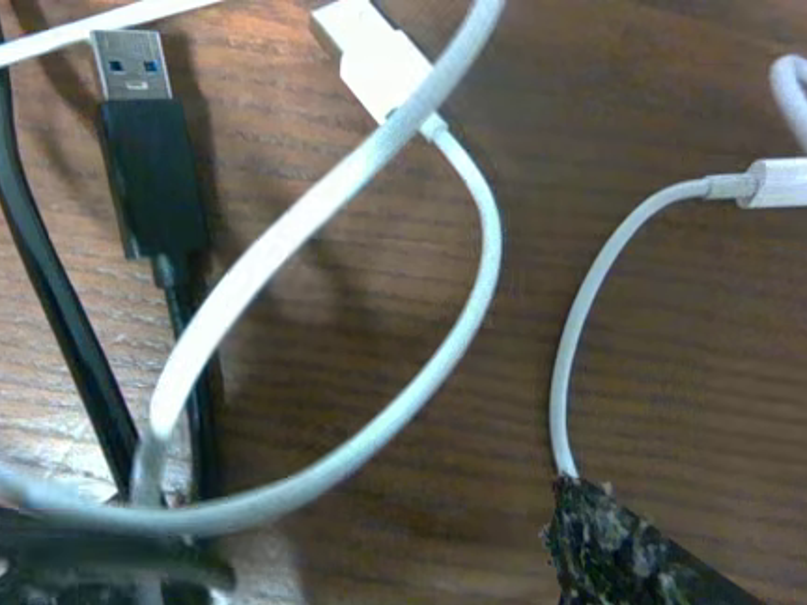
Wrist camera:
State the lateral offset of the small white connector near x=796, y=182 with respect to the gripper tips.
90 mm to the right, roughly.
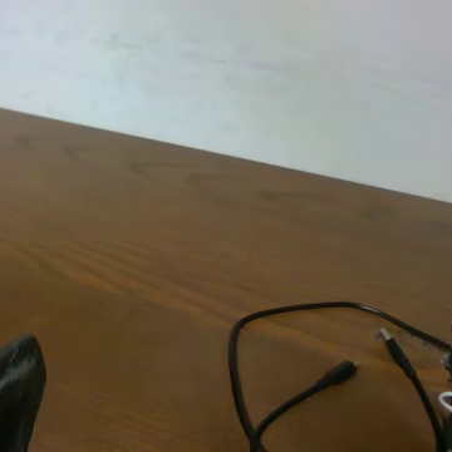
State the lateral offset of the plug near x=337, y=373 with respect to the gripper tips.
74 mm to the right, roughly.
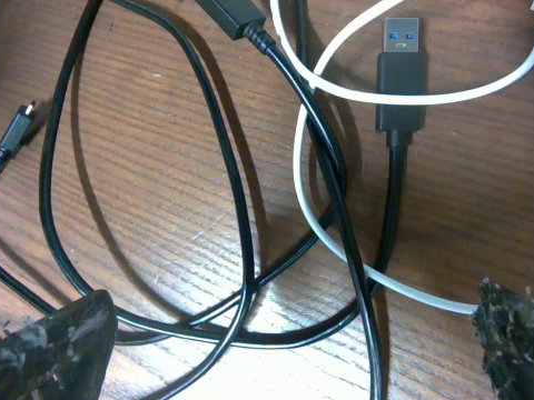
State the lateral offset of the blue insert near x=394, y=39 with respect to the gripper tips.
37 mm to the right, roughly.
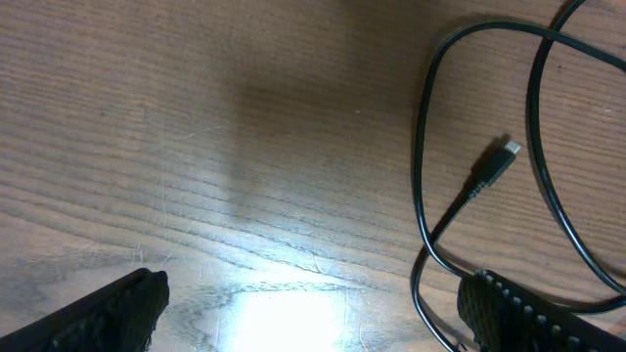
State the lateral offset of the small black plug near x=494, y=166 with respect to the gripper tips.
98 mm to the right, roughly.
